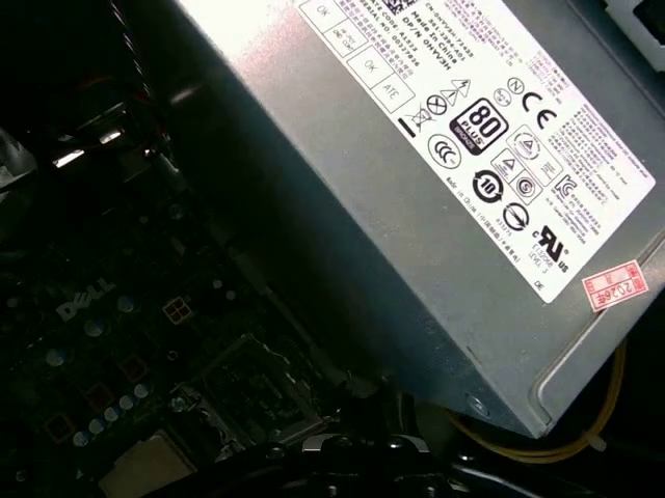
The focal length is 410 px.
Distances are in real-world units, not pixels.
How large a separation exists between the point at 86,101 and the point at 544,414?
176mm

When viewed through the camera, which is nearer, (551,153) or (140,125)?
(551,153)

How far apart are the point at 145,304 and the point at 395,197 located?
15.9 centimetres

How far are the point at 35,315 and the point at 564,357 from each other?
0.209m

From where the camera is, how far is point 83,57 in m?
0.124

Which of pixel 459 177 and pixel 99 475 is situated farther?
pixel 99 475

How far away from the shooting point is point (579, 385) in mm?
78

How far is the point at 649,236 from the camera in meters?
0.088

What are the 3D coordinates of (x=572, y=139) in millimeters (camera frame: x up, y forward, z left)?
(25, 89, -53)

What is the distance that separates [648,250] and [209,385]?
17.7 cm

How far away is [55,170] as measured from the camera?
5.05 inches

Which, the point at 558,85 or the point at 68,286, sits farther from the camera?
the point at 68,286

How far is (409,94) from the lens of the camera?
3.25 inches

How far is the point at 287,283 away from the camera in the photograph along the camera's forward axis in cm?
18.7

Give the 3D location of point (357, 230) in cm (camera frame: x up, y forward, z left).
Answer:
(0.5, 7.8, -0.5)

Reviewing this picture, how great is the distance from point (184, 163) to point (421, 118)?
0.144 metres

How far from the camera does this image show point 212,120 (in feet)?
0.363

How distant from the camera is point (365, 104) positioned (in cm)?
8.0

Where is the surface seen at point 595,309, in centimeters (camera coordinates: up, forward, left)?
(-1.1, 8.2, -5.3)

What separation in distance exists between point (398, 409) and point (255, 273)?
10.1 cm

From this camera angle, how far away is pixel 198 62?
0.292 ft
